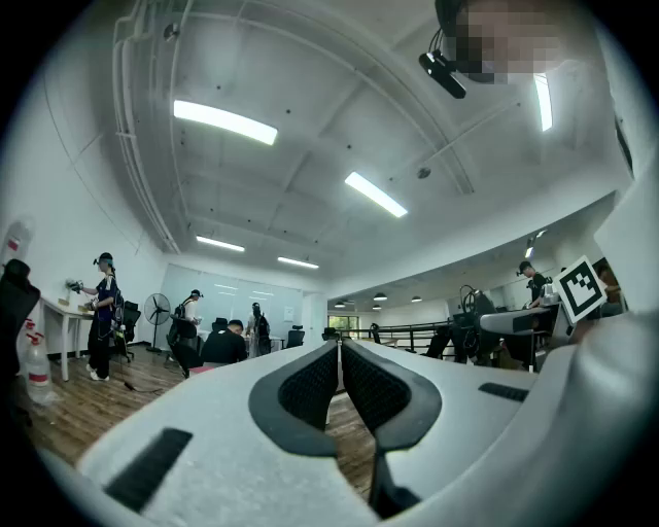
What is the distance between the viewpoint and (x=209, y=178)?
2.363 m

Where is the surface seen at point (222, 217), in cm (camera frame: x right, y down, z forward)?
(-304.5, -127.1, 360.8)

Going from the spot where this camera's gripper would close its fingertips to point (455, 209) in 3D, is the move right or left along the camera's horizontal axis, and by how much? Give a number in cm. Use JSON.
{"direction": "right", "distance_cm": 255.1}

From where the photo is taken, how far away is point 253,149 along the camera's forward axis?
2.170m

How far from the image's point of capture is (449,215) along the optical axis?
2833 mm

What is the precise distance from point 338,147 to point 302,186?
118.4cm

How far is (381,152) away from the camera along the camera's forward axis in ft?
7.269

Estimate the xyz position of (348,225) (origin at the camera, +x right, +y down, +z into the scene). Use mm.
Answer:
(374, -1082, 4285)

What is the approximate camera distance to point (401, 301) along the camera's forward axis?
699.4 centimetres

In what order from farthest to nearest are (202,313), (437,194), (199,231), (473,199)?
(199,231) → (202,313) → (437,194) → (473,199)

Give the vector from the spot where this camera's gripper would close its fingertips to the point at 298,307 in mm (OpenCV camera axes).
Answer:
(-1266, 1404, 4999)

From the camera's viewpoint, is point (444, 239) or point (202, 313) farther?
point (202, 313)

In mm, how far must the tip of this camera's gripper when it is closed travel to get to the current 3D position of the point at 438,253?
3581

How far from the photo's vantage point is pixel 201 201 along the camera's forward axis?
10.079 feet

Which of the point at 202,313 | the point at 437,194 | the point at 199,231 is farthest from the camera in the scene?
the point at 199,231

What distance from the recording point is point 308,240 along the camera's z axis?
4928mm

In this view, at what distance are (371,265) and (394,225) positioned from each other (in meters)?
1.282

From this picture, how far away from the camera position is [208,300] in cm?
368.8

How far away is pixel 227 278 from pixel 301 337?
285.0cm

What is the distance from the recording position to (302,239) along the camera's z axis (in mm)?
4815

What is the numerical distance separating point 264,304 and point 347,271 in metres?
2.927

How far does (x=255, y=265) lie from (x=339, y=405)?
494.3 cm

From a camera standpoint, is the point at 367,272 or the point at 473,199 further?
the point at 367,272

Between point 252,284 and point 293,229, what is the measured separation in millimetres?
2184

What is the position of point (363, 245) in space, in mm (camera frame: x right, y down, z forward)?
(908, -598, 4845)

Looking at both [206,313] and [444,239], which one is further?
[206,313]

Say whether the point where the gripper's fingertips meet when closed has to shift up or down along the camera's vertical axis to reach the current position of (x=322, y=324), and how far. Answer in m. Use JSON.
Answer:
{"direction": "down", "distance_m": 2.227}
